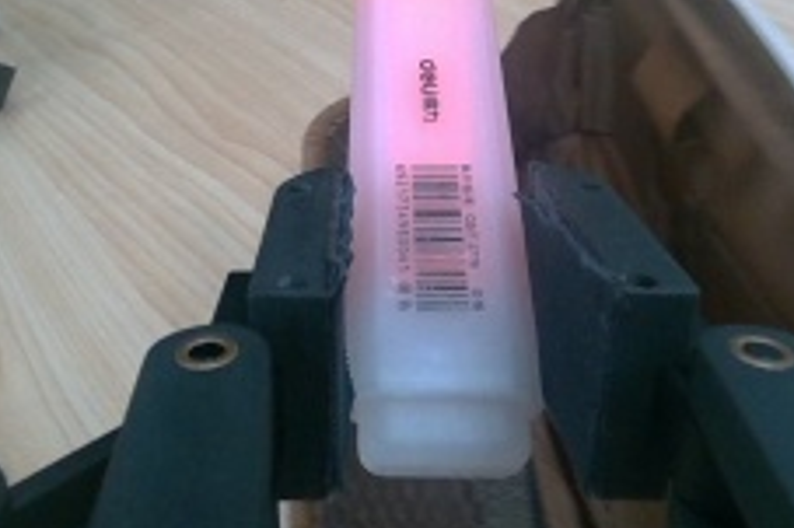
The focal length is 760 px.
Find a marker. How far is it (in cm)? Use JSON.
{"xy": [438, 305], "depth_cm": 8.7}
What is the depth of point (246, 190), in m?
0.307
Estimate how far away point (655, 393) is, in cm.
7.4
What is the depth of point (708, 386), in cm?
6.7
